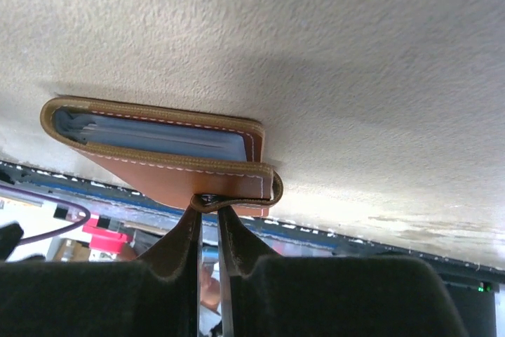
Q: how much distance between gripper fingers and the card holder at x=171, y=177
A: I'd put it at 0.046 m.
